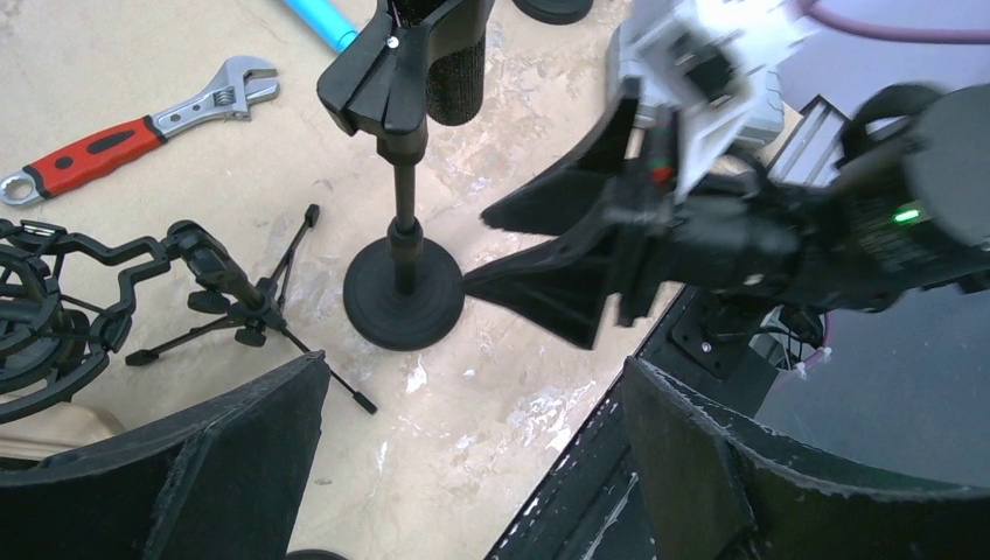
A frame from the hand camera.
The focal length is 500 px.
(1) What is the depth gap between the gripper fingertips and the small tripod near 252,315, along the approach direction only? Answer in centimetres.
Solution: 15.0 centimetres
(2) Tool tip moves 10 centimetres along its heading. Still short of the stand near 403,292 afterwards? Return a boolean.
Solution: true
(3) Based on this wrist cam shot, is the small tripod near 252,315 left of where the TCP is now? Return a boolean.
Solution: true
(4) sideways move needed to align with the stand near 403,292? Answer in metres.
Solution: left: 0.079 metres
